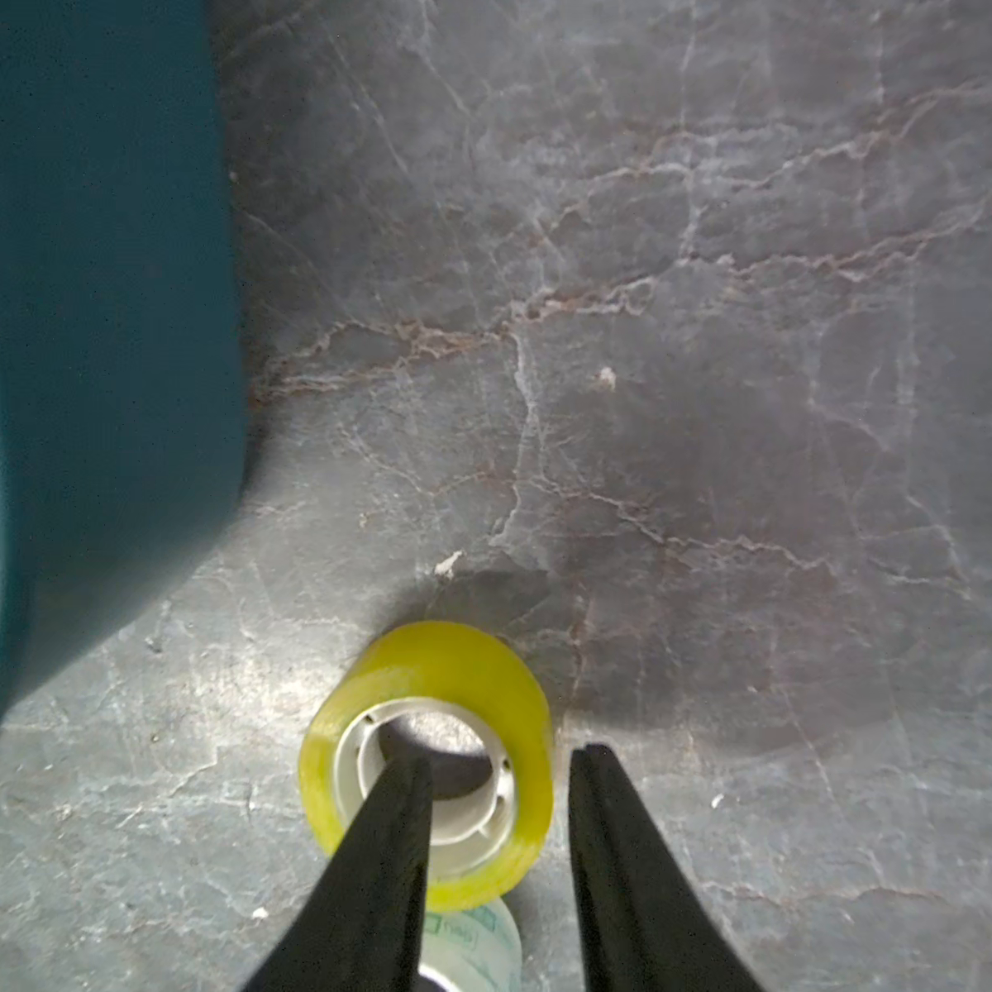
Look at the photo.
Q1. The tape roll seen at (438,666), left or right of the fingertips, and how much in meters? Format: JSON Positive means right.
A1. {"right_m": -0.012}

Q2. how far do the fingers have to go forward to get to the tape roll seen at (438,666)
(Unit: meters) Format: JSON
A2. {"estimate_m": 0.014}

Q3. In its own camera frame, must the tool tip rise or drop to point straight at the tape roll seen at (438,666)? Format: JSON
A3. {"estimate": "up"}

